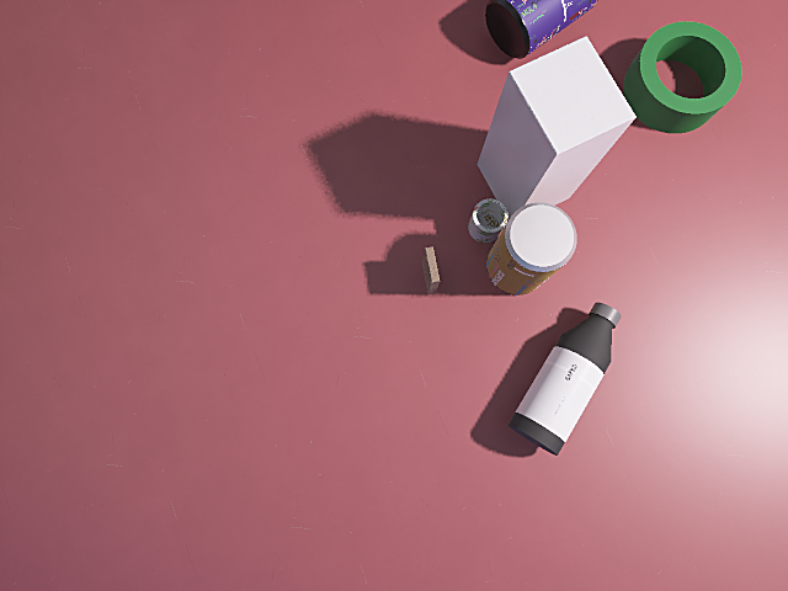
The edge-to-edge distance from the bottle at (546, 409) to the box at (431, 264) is 13 centimetres.
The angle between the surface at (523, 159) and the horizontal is 90°.
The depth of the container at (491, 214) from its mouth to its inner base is 4 centimetres.
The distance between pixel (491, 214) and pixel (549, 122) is 19 centimetres.
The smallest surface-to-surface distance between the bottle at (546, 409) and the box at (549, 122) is 12 centimetres.
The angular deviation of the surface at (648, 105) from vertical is 0°.
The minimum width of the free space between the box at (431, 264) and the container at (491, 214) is 6 centimetres.
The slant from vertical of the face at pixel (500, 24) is 0°.
